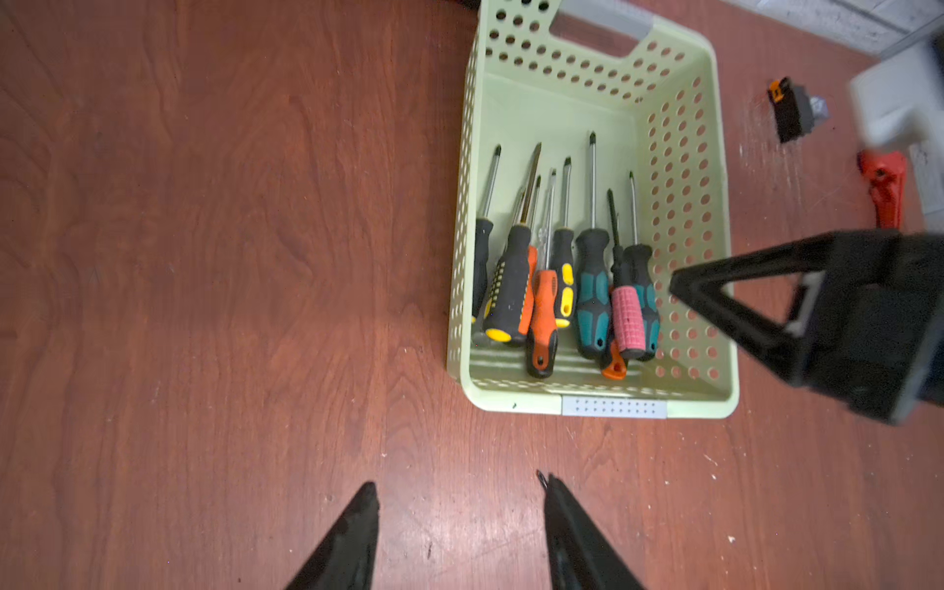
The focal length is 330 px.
Distance of the pale green perforated bin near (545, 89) from the gripper fingertips?
Options: 36.0 centimeters | 11.8 centimeters | 20.6 centimeters | 62.9 centimeters

36.0 centimeters

Euclidean distance, fingertips → the screwdriver near (595, 238)?
Options: 56.3 centimeters | 255.6 centimeters | 26.4 centimeters | 120.0 centimeters

26.4 centimeters

